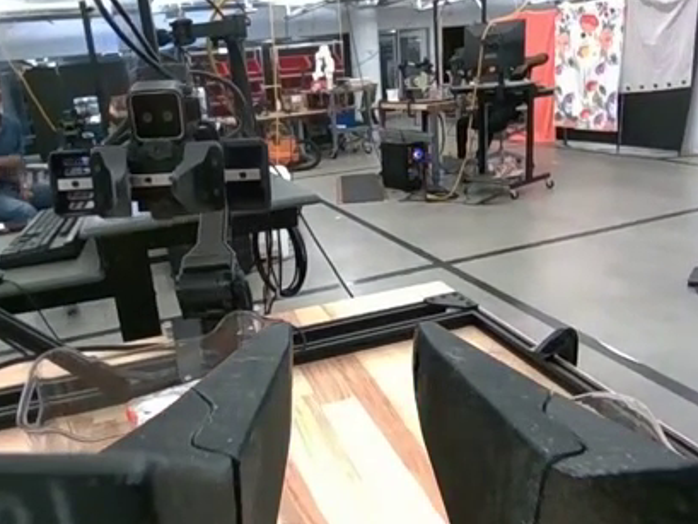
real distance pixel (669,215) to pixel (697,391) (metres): 2.7
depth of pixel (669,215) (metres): 4.6
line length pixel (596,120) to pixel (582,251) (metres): 3.3
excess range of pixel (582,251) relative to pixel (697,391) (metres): 1.6
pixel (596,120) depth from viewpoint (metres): 6.6
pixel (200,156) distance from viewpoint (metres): 0.5
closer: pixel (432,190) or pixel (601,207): pixel (601,207)
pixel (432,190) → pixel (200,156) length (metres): 5.6
